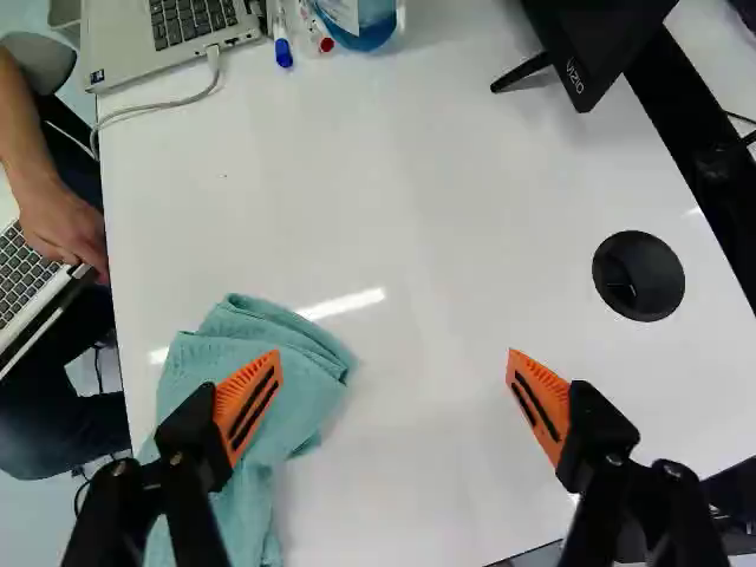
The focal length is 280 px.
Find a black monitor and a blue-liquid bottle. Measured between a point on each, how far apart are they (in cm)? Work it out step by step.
Black monitor: at (592, 38), depth ~ 22.1 cm
Blue-liquid bottle: at (376, 14), depth ~ 28.7 cm
Difference across the image ~ 19.6 cm
Depth difference = 28.7 - 22.1 = 6.6 cm
Distance = sqrt(difference across the image**2 + depth difference**2) = sqrt(19.6**2 + 6.6**2) = 20.7 cm
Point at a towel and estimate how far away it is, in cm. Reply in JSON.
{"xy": [242, 327], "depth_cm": 24.6}
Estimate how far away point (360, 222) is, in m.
0.28
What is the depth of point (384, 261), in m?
0.28
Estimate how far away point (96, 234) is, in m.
0.40
